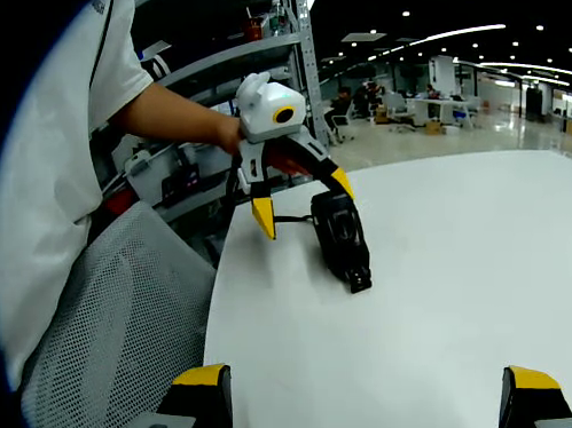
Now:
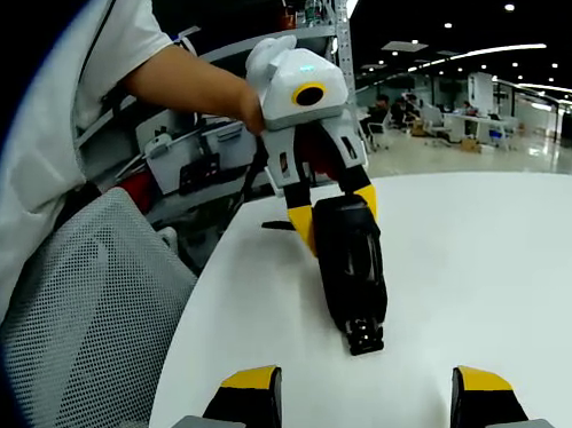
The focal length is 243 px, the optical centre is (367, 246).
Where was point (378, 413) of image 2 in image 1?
[377, 328]
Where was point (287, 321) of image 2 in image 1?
[301, 283]
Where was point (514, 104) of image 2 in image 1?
[476, 83]
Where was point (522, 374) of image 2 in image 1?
[473, 296]
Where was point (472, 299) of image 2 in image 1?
[432, 252]
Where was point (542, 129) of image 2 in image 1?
[507, 105]
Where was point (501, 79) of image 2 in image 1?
[462, 60]
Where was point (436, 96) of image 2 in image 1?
[397, 82]
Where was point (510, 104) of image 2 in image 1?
[473, 84]
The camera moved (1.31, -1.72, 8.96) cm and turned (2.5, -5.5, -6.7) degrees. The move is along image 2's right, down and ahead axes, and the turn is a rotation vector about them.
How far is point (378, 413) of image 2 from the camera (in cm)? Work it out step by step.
Same point in image 1: (377, 328)
Lens distortion: too large to triangulate
Depth by eye ~ 12.8 cm
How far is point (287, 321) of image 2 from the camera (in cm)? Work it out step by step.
Same point in image 1: (301, 283)
Lens distortion: too large to triangulate
Depth by eye ~ 20.2 cm
